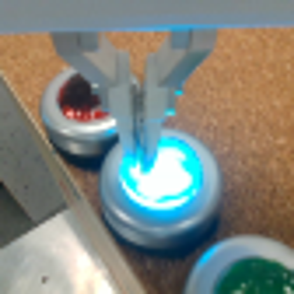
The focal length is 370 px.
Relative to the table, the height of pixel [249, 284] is 3.8 cm.
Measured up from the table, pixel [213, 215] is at 2.9 cm.
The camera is 20.8 cm above the table.
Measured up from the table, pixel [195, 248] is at 0.0 cm.
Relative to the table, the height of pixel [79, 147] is 2.4 cm.
